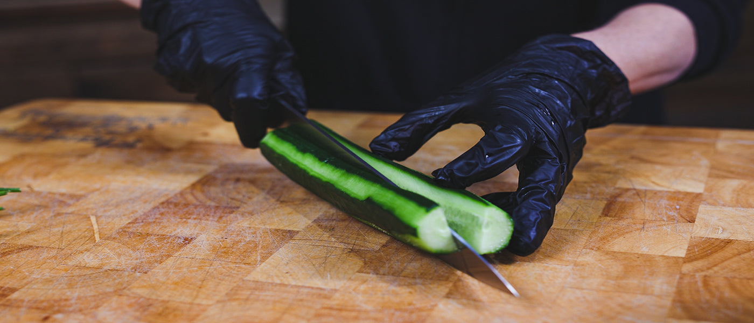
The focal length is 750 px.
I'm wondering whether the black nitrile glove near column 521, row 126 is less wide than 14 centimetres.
yes
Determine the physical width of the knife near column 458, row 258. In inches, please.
1.9 inches
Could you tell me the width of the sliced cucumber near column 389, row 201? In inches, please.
1.7 inches
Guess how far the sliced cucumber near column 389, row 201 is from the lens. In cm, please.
46.8 centimetres
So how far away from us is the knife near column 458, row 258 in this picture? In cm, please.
45.1 centimetres
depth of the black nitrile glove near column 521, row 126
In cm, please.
50.4 centimetres
